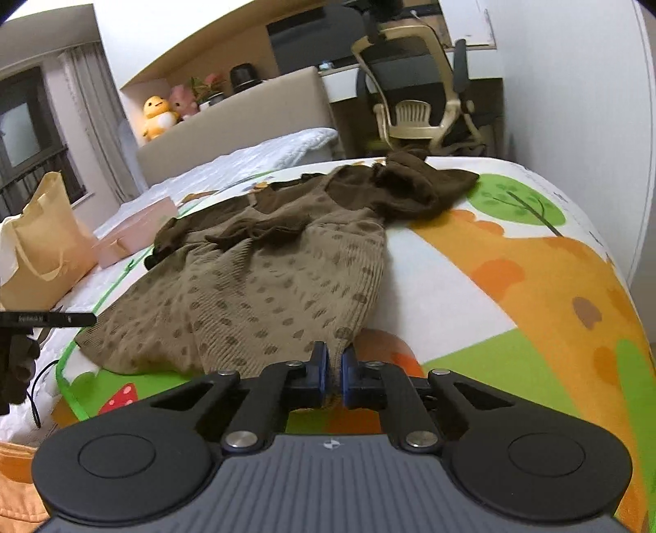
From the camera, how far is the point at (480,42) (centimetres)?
108.2
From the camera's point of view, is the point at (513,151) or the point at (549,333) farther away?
point at (513,151)
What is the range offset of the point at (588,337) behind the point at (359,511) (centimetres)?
11.6
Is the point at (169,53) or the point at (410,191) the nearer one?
point at (410,191)
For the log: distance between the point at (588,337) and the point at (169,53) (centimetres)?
236.6
